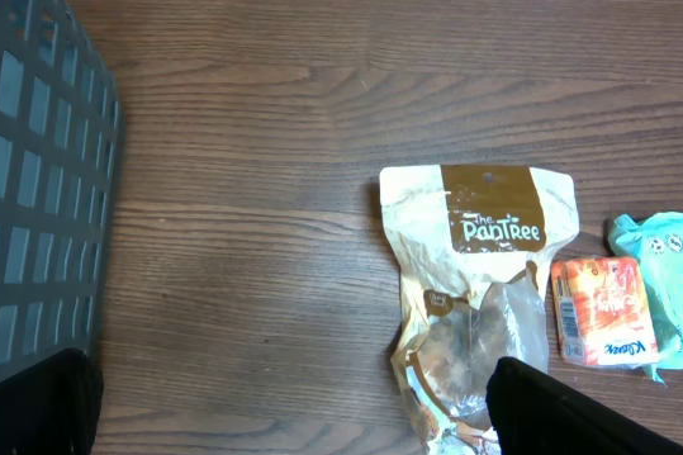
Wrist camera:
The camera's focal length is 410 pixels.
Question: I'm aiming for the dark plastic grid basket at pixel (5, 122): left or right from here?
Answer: left

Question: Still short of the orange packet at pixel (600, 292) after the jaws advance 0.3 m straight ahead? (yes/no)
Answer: no

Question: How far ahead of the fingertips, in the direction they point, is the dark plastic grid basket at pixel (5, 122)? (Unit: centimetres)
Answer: 10.7

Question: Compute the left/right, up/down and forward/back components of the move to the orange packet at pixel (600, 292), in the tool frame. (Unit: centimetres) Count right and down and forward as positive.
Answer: 22.2, 9.6, 17.2

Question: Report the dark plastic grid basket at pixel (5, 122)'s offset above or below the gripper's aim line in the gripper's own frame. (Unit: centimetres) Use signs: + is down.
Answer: -3.6

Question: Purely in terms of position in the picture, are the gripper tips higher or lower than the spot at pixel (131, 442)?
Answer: higher

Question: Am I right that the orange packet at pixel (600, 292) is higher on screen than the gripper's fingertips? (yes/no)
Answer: yes

